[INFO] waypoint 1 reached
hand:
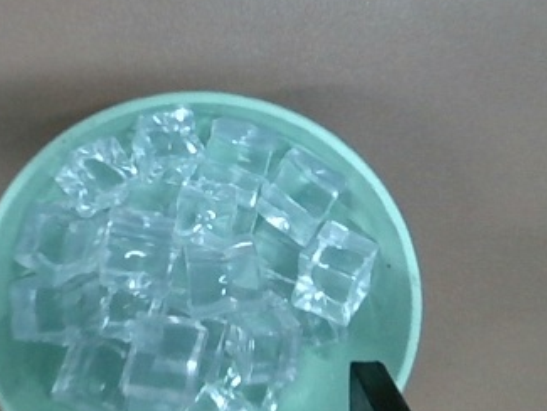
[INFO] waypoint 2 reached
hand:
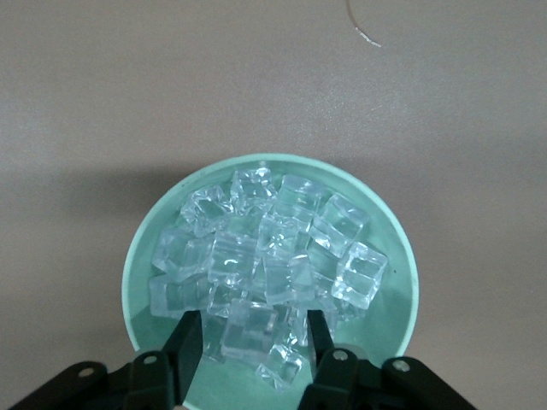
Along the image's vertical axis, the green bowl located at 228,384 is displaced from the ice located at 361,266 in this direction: down.
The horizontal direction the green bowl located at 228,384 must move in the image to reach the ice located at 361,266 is right.
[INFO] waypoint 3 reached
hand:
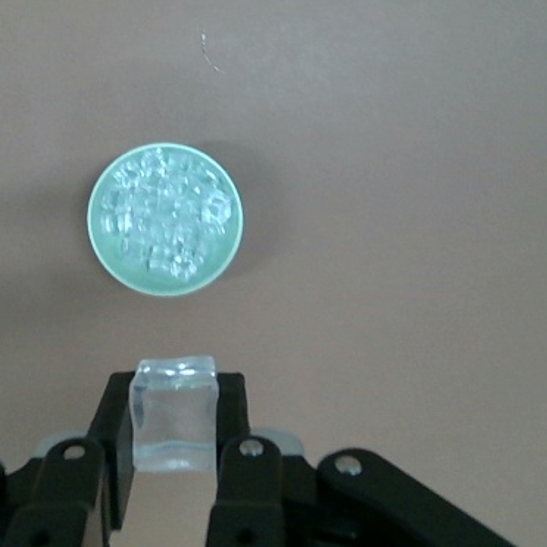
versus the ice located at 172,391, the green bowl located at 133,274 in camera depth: farther
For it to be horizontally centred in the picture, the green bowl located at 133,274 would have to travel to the right.
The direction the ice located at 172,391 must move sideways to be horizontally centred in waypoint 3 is right.
